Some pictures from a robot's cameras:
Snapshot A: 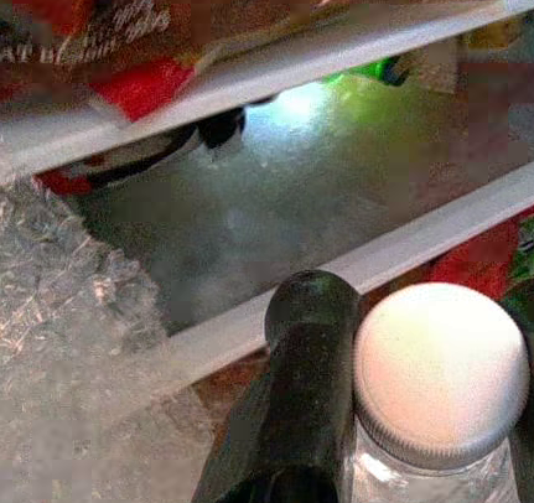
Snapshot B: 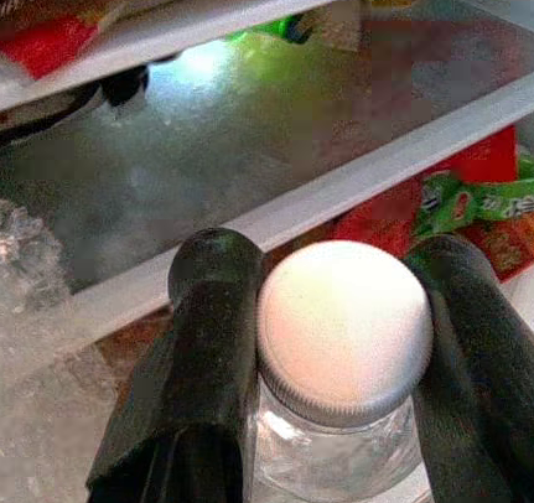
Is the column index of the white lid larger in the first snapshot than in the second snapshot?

yes

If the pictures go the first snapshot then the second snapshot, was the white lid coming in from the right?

yes

